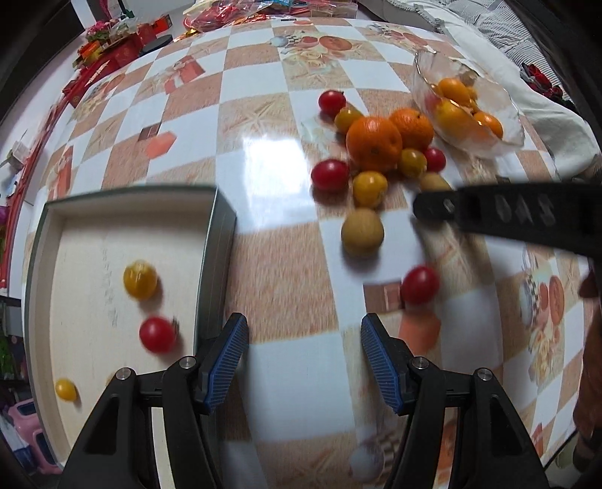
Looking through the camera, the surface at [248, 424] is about 0.111 metres away.
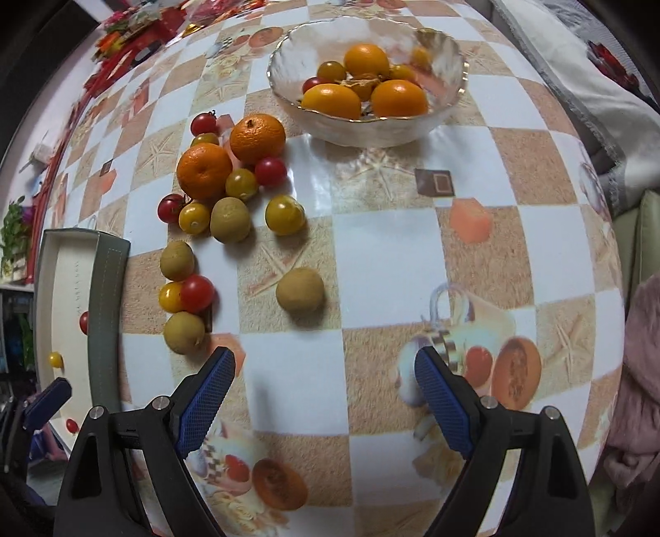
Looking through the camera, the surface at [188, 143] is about 0.175 metres away.
